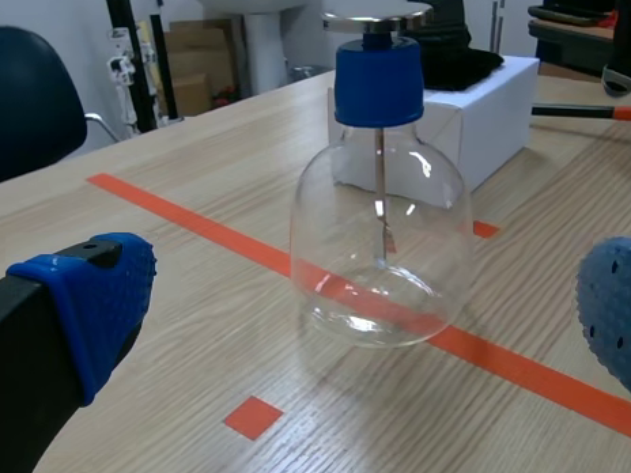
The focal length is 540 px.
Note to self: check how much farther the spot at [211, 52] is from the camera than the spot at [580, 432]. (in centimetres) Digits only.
230.2
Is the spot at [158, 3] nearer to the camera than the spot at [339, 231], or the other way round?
spot at [339, 231]
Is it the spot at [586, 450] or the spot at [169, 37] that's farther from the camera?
spot at [169, 37]
